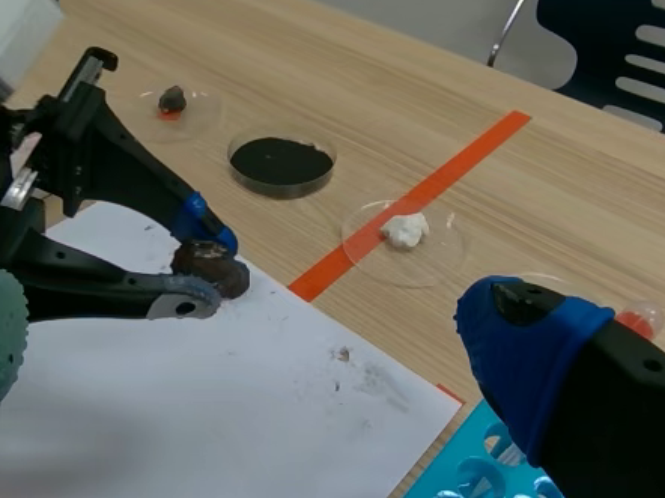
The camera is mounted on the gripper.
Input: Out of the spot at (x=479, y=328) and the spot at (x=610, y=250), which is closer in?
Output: the spot at (x=479, y=328)
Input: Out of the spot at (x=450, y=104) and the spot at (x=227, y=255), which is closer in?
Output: the spot at (x=227, y=255)
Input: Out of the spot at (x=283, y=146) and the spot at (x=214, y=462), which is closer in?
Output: the spot at (x=214, y=462)
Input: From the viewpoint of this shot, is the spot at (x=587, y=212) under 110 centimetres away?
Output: yes
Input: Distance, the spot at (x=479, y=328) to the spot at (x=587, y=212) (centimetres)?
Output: 40.7 centimetres
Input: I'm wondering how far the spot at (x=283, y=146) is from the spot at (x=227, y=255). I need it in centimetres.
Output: 27.4 centimetres
